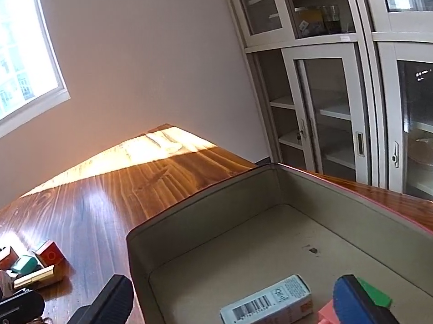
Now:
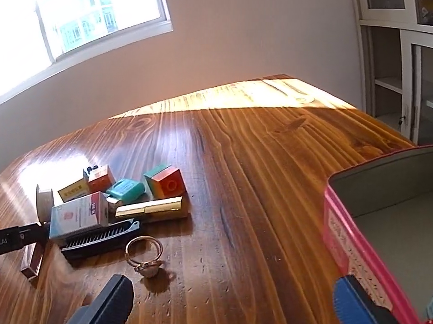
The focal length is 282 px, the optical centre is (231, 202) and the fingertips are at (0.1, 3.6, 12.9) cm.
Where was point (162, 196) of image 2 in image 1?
[45, 265]
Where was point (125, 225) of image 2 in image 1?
[17, 294]
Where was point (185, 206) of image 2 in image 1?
[59, 272]
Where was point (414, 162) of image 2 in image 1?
[229, 192]
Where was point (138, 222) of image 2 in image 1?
[28, 290]
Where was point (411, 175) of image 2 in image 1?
[233, 203]
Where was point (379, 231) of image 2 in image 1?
[198, 265]
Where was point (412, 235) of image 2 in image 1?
[228, 262]
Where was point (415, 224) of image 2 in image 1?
[234, 250]
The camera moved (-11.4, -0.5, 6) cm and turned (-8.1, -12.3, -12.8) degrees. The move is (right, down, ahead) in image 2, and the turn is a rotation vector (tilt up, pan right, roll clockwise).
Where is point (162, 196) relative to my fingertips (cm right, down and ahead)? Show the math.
In image 1: (45, 265)
Lens distortion: too large to triangulate
Estimated depth ≈ 32.9 cm
Right of the camera ≈ -8.2 cm
Down from the camera ≈ -0.7 cm
From the fingertips = (right, down, depth) - fingertips = (-8.2, -0.7, 32.9) - (0.1, 3.6, 12.9) = (-8.3, -4.3, 20.0) cm
Between the fingers? no
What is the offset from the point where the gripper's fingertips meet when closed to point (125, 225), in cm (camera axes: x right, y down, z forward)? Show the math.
In image 1: (17, 294)
Lens distortion: too large to triangulate
Estimated depth ≈ 28.8 cm
Right of the camera ≈ -11.4 cm
Down from the camera ≈ 2.5 cm
From the fingertips = (right, down, depth) - fingertips = (-11.4, 2.5, 28.8) - (0.1, 3.6, 12.9) = (-11.5, -1.1, 15.9) cm
Between the fingers? no
